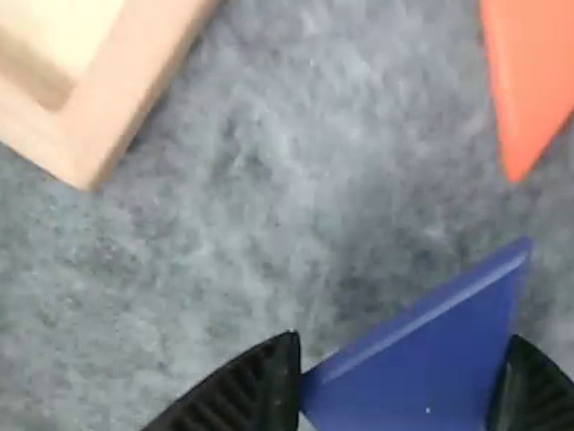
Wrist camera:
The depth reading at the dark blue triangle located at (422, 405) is 112 mm.
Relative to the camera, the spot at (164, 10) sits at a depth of 104 mm.
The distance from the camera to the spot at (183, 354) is 135 mm.
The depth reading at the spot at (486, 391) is 110 mm.
